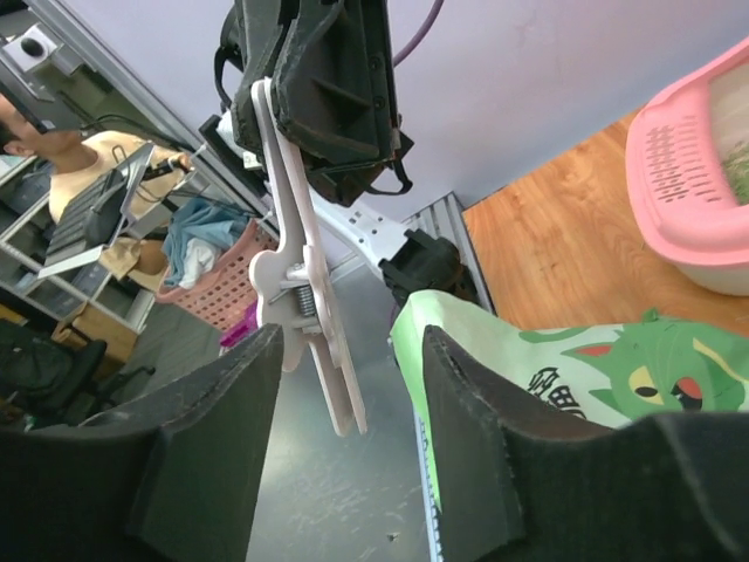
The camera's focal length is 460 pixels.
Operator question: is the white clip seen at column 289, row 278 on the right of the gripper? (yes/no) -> no
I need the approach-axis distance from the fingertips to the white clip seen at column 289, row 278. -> 1.7 inches
